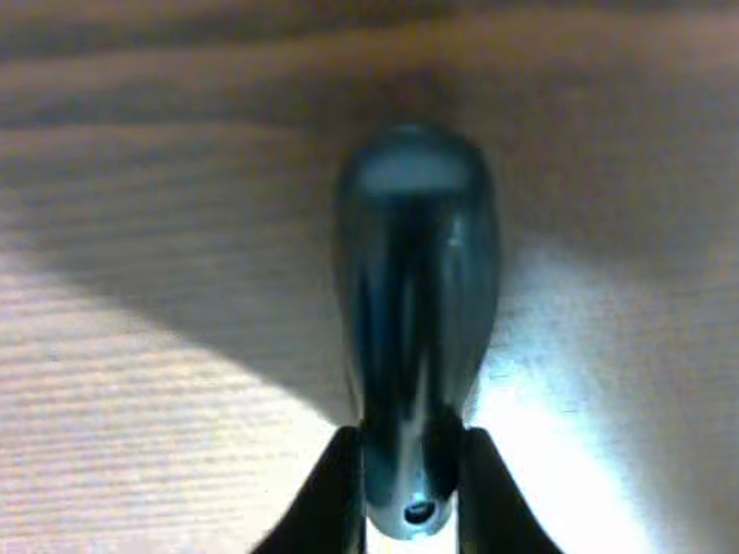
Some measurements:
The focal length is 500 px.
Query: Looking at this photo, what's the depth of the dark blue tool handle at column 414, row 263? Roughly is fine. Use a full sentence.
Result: The distance from the camera to the dark blue tool handle at column 414, row 263 is 7 cm.
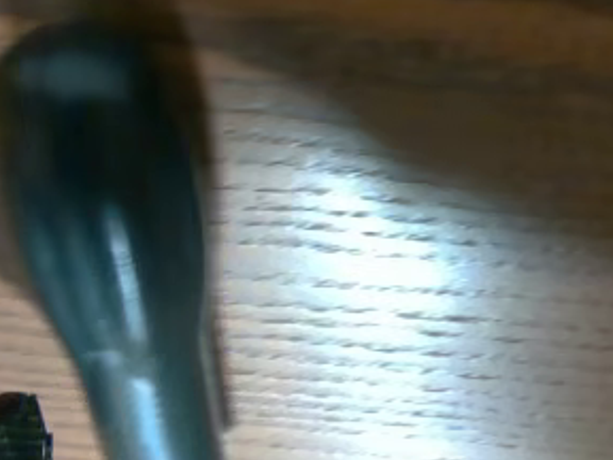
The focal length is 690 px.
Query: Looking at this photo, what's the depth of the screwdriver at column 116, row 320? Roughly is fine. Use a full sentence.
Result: The distance from the camera to the screwdriver at column 116, row 320 is 9 cm.
